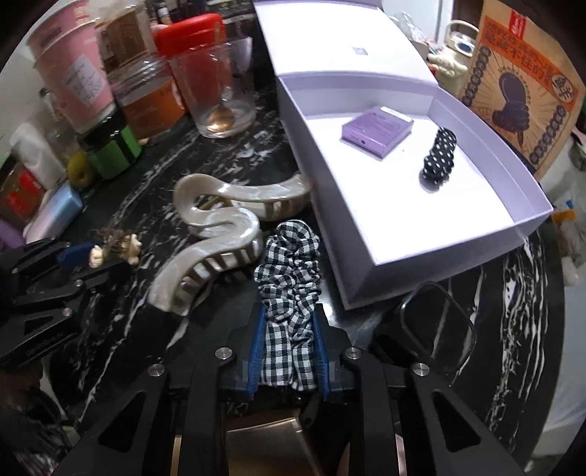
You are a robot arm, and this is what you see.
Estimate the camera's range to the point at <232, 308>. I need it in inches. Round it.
5
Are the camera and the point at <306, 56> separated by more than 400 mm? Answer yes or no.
no
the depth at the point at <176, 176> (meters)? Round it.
0.20
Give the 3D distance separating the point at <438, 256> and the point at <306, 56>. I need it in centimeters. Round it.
25
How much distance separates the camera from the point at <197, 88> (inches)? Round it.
6
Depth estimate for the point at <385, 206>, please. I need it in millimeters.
163
